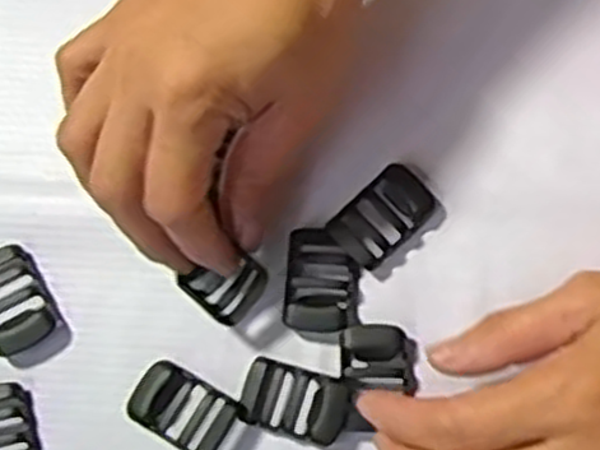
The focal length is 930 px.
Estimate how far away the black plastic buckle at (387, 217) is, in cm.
35.0
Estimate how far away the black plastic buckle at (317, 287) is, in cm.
34.4
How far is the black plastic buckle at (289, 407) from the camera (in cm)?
33.8
